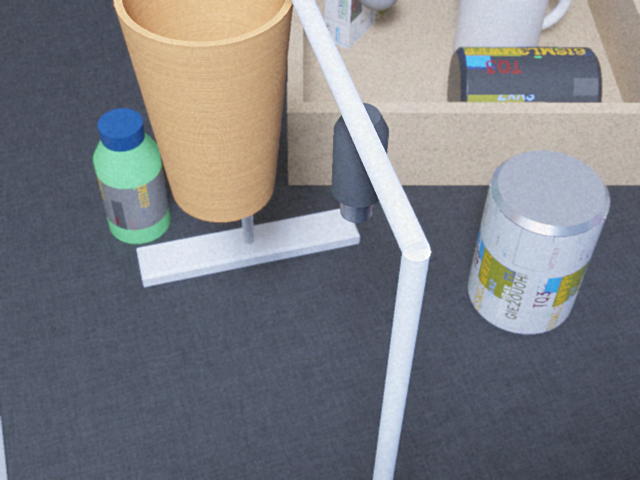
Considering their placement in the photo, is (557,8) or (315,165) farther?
(557,8)

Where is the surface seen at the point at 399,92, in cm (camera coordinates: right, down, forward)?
(6.9, -12.8, 78.2)

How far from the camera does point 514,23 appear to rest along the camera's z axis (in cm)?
75.1

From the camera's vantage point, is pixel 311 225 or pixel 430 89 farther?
pixel 430 89

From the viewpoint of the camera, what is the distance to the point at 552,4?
0.872m

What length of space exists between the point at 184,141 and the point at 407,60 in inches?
18.45

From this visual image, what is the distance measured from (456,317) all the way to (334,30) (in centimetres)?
31.8

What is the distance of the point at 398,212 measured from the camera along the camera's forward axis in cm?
25.4

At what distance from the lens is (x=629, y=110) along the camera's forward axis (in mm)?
661

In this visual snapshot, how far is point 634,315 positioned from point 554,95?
0.179 metres

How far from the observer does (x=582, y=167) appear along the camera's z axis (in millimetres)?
570

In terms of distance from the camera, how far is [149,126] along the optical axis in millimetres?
753

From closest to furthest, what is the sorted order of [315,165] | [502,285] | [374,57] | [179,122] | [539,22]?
[179,122] → [502,285] → [315,165] → [539,22] → [374,57]

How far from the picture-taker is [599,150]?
2.253 feet

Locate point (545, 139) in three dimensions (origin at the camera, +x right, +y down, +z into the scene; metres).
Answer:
(0.170, -0.076, 0.677)

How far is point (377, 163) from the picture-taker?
26.7 cm

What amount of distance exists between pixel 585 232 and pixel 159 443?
29.2cm

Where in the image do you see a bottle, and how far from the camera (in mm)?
(131, 178), 618 mm
